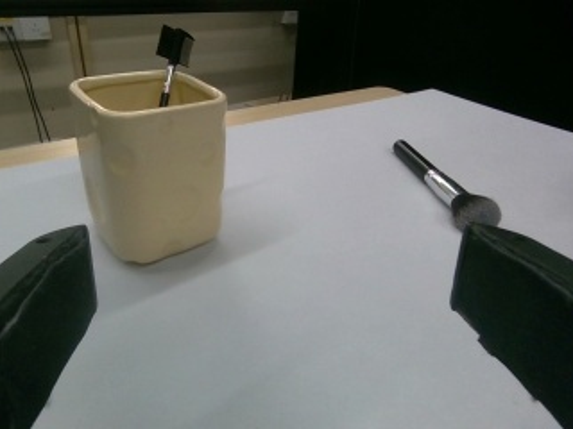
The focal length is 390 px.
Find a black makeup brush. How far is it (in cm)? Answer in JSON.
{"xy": [443, 185], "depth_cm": 35.6}
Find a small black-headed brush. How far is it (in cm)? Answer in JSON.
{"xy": [172, 56], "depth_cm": 27.5}
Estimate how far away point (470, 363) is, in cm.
21.6
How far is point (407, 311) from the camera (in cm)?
24.5
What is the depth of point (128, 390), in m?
0.192
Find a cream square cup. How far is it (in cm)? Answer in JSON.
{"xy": [151, 165], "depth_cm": 22.2}
